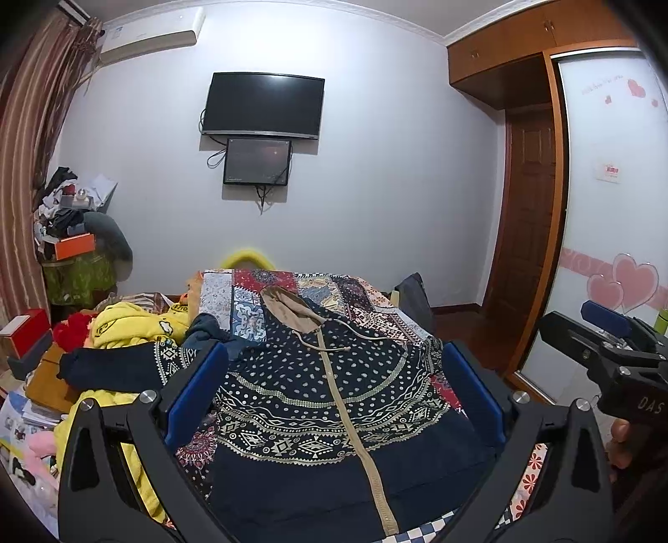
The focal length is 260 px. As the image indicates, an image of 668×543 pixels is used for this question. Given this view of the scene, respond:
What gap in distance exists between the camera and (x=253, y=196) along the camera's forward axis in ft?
4.885

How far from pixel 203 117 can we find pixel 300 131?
61.5 centimetres

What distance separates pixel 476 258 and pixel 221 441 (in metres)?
2.434

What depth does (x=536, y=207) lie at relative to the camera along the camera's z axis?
61.56 inches

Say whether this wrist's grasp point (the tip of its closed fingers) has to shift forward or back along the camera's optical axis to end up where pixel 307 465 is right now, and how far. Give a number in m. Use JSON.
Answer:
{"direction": "forward", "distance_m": 0.143}

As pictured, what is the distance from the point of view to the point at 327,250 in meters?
1.733

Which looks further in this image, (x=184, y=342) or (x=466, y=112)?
(x=466, y=112)

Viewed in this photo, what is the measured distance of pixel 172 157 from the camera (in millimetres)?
1257

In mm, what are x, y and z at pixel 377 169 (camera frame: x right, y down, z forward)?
(304, -694, 1648)

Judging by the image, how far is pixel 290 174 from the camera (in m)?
1.510

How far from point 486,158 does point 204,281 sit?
2381 mm

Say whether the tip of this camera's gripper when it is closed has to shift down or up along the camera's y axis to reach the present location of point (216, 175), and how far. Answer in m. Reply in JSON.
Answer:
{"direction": "up", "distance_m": 0.620}

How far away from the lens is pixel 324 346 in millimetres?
605

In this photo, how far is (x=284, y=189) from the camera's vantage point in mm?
1530

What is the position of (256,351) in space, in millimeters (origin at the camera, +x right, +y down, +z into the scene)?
(-185, 197, 584)

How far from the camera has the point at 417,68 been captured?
1460 mm

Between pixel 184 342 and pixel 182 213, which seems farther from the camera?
pixel 182 213

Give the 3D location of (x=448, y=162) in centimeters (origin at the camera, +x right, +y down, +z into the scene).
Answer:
(92.7, -86.6, 178.2)

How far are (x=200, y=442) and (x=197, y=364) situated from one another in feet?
1.173

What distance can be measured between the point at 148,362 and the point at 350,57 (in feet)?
6.510

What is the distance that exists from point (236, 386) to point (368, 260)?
148.9cm

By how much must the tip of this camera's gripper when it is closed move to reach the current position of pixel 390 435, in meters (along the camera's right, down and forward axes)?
(0.089, 0.221, 0.199)

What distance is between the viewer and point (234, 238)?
1.536 m

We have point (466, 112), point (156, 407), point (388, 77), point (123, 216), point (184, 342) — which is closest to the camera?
point (156, 407)

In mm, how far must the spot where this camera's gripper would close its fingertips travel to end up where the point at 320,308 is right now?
647

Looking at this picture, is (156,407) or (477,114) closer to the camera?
(156,407)

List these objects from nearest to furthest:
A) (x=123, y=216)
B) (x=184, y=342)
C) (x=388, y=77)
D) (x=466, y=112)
1. (x=184, y=342)
2. (x=123, y=216)
3. (x=388, y=77)
4. (x=466, y=112)
